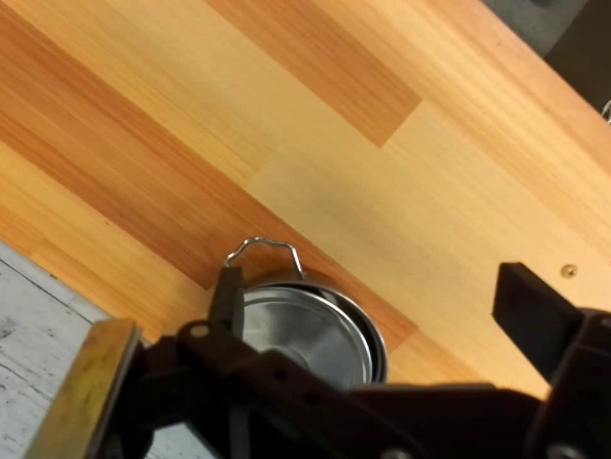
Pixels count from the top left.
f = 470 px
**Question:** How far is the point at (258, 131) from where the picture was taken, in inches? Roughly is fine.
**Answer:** Approx. 10 inches

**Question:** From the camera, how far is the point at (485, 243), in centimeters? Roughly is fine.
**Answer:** Approx. 26 centimeters

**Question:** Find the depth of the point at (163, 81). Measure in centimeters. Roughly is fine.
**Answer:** Approx. 24 centimeters

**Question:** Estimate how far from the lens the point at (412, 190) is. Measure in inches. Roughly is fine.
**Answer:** Approx. 10 inches

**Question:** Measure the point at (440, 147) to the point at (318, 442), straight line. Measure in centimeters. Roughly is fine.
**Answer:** Approx. 20 centimeters

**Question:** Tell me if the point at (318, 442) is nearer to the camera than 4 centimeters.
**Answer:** Nope

